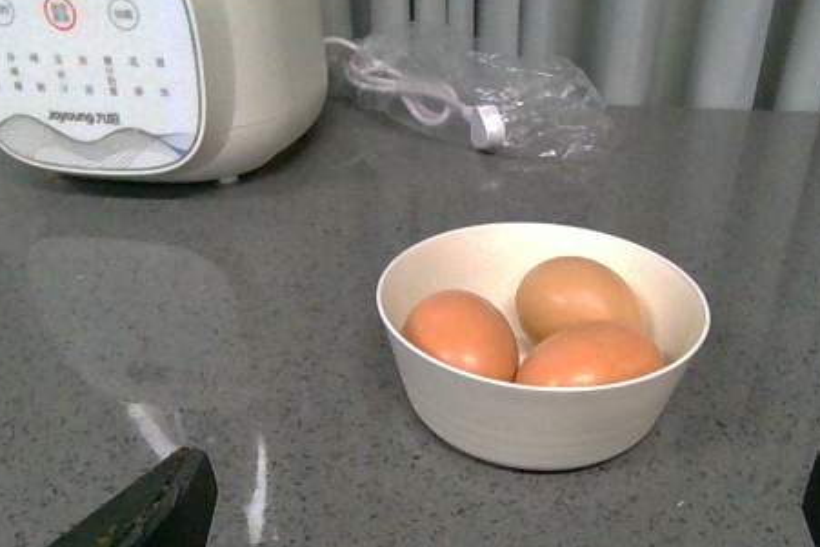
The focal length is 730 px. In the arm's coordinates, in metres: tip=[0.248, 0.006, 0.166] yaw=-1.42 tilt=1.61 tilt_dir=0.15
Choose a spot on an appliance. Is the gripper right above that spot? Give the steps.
Appliance: pixel (131, 4)
Where the gripper would land: below the picture
Offset right in the picture ≈ -0.173 m
Offset up in the picture ≈ 0.340 m
Picture right, in the arm's axes = (cos(yaw), sin(yaw)) = (cos(-1.42), sin(-1.42)) = (0.150, -0.989)
Picture up, in the arm's axes = (-sin(yaw), cos(yaw)) = (0.989, 0.150)
Move = offset right · picture right + offset up · picture up = -0.173 · (0.150, -0.989) + 0.340 · (0.989, 0.150) = (0.310, 0.222) m
Target = tip + move = (0.248, 0.006) + (0.310, 0.222) = (0.558, 0.228) m
Distance to move = √(0.310² + 0.222²) = 0.381 m
Lined up (within 0.02 m)? 0.381 ≥ 0.02, so no
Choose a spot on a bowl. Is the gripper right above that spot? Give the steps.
Bowl: pixel (502, 422)
Where the gripper would land: below the picture
Offset right in the picture ≈ 0.011 m
Offset up in the picture ≈ 0.110 m
Picture right, in the arm's axes = (cos(yaw), sin(yaw)) = (cos(-1.42), sin(-1.42)) = (0.150, -0.989)
Picture up, in the arm's axes = (-sin(yaw), cos(yaw)) = (0.989, 0.150)
Move = offset right · picture right + offset up · picture up = 0.011 · (0.150, -0.989) + 0.110 · (0.989, 0.150) = (0.110, 0.006) m
Target = tip + move = (0.248, 0.006) + (0.110, 0.006) = (0.358, 0.012) m
Distance to move = √(0.110² + 0.006²) = 0.110 m
Lined up (within 0.02 m)? 0.110 ≥ 0.02, so no
